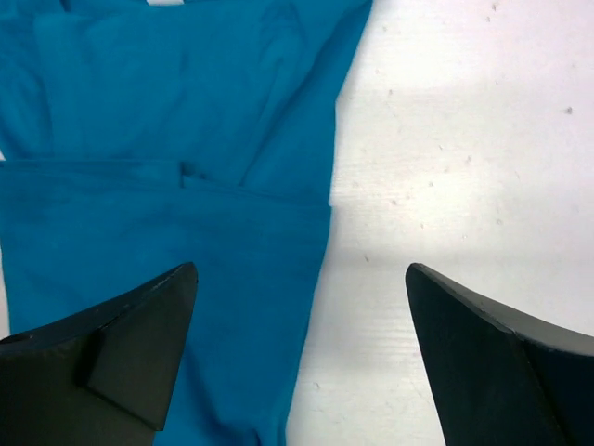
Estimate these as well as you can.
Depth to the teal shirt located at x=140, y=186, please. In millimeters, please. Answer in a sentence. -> The camera is separated from the teal shirt located at x=140, y=186 by 243 mm.
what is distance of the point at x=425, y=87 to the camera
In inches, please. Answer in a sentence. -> The depth of the point at x=425, y=87 is 9.4 in.
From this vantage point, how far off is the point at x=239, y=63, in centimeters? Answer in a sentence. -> The z-distance from the camera to the point at x=239, y=63 is 23.7 cm.
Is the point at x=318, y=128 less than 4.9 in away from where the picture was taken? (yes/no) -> No
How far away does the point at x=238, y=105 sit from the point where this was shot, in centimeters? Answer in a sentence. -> The distance between the lens and the point at x=238, y=105 is 23.8 cm.
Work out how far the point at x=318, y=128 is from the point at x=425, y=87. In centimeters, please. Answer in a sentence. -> Between the point at x=318, y=128 and the point at x=425, y=87, the distance is 7.5 cm.
